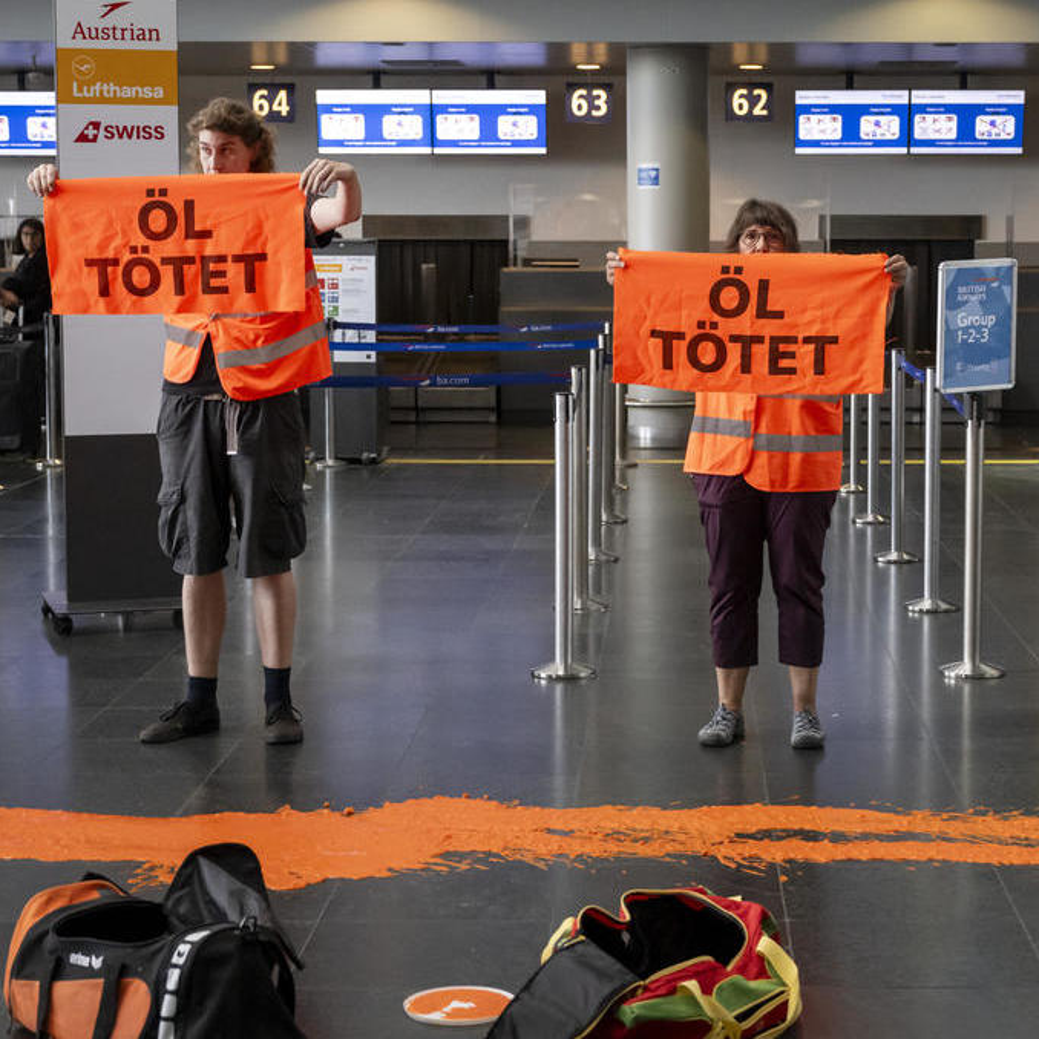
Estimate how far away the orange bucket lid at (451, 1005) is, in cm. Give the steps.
Edges: (403, 1000), (511, 1000)
Real size ≈ 22.9 cm
Size in the image = 511 - 403 = 108 px
Focal length ≈ 1940 px
Distance = focal length · real size / size in the image = 1940 · 22.9 / 108 = 411.4 cm
